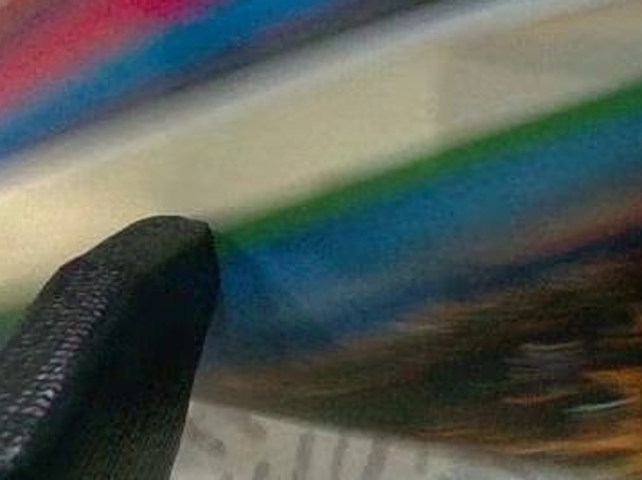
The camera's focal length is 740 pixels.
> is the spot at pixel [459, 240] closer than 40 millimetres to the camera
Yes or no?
no
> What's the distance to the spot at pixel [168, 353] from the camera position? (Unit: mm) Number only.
83
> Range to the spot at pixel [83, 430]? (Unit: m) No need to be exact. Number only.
0.06
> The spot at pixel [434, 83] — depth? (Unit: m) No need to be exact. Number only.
0.08
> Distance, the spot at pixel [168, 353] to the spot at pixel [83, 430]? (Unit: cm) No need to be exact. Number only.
2
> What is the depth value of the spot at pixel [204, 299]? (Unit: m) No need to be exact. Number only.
0.09
